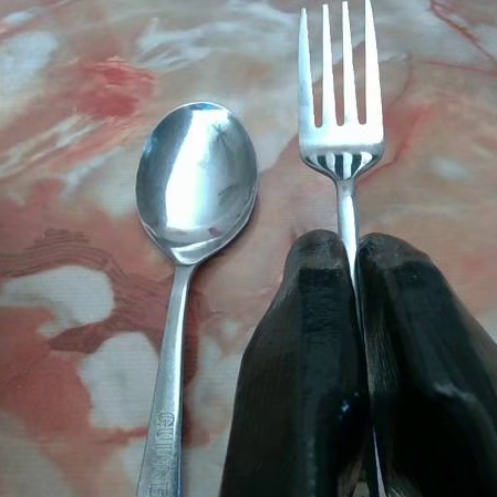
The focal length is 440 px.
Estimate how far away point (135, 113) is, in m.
0.182
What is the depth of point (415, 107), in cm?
17.8
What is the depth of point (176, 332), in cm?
11.6
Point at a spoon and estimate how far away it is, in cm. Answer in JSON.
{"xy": [197, 172], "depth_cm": 13.7}
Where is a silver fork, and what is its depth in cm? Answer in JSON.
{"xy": [342, 149], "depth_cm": 13.9}
